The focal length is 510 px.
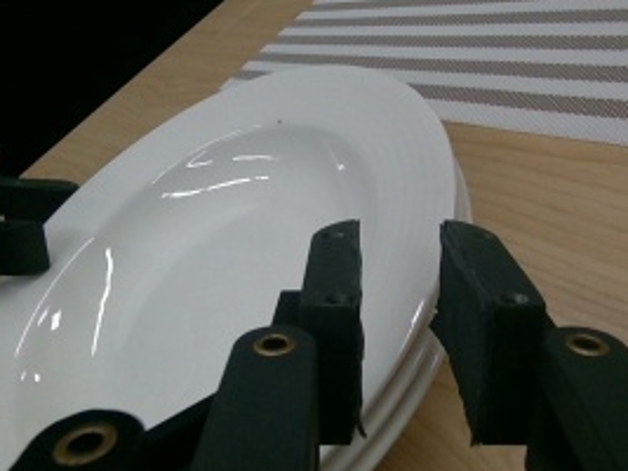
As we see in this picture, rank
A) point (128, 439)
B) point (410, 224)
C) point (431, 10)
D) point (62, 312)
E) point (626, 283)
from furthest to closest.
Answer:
point (431, 10), point (62, 312), point (626, 283), point (410, 224), point (128, 439)

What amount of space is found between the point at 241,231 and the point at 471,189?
10.2cm

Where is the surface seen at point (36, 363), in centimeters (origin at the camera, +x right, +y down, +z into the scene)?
(-10.8, 5.0, 21.0)

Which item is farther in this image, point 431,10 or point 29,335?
point 431,10

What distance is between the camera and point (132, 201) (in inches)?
9.92

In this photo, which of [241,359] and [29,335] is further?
[29,335]

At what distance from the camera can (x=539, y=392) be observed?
0.231 ft

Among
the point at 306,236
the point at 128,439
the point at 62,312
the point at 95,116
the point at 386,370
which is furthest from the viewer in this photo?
the point at 95,116

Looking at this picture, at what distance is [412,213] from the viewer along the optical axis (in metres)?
0.136

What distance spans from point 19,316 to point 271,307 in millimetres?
112

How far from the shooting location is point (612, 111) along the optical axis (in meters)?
0.201

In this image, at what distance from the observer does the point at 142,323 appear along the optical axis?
8.95 inches

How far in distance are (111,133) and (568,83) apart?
0.382 metres

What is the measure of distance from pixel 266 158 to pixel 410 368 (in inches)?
6.07

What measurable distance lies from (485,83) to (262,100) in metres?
0.113

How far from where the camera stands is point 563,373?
0.201 ft

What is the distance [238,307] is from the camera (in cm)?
20.4

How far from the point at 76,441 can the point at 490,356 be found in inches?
2.07

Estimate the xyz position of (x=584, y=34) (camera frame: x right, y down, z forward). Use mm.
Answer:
(134, -100, 241)

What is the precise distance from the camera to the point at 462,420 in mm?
153

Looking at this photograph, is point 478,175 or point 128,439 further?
point 478,175

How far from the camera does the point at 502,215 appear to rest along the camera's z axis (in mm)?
196

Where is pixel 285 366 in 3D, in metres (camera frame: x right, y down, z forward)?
(-0.003, 0.017, 0.066)
